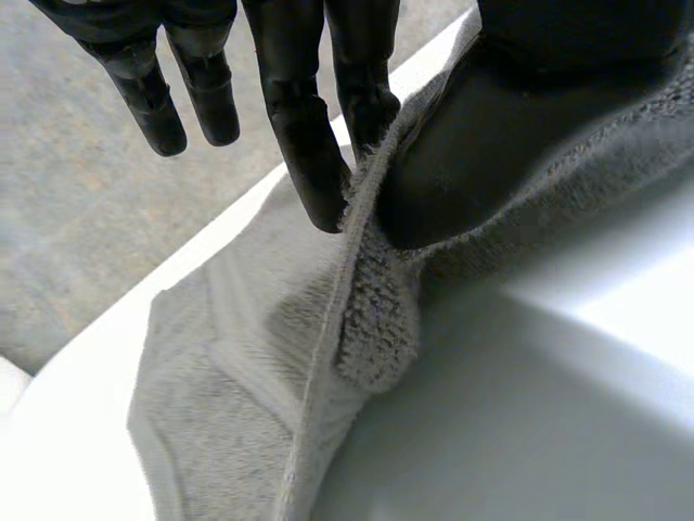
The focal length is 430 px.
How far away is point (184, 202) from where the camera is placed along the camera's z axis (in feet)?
2.061

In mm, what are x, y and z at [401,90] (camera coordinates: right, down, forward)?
(75, -241, 589)

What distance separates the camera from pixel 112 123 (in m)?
0.568

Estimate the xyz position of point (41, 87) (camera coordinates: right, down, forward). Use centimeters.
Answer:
(-38.5, -22.2, 53.0)

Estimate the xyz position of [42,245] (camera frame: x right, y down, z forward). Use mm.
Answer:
(-416, -25, 575)

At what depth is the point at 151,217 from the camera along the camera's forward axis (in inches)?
24.27

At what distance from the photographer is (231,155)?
636 millimetres

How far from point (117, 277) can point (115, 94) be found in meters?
0.253

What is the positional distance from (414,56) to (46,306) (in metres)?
0.670

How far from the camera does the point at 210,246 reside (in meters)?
0.543

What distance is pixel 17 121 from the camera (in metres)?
0.530

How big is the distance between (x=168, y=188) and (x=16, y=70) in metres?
0.217

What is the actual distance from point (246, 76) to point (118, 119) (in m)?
0.186

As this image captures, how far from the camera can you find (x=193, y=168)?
62.1 centimetres

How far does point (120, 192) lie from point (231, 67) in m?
0.236

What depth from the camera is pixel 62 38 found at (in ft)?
1.723

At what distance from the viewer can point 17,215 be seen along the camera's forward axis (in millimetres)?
555
